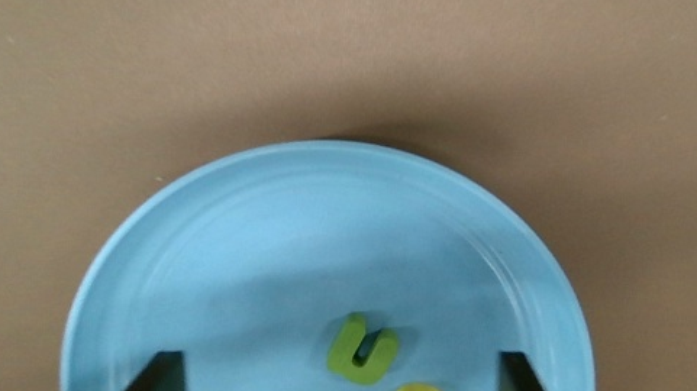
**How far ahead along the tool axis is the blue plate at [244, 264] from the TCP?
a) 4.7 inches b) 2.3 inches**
b

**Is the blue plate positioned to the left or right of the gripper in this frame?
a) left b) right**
a

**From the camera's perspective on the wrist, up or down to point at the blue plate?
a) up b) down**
a

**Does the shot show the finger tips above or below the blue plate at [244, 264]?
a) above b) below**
b

